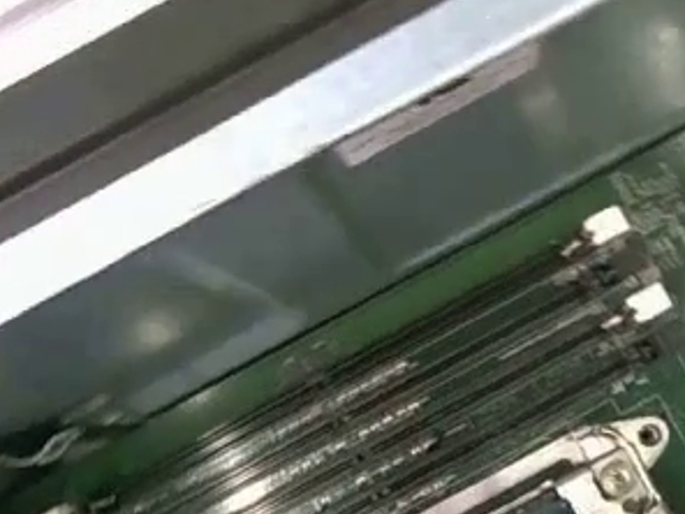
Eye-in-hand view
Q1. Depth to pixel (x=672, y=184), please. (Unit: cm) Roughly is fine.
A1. 23

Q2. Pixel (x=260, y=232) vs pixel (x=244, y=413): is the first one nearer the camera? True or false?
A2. true

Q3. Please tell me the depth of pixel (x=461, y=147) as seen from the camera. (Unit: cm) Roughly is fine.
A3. 15

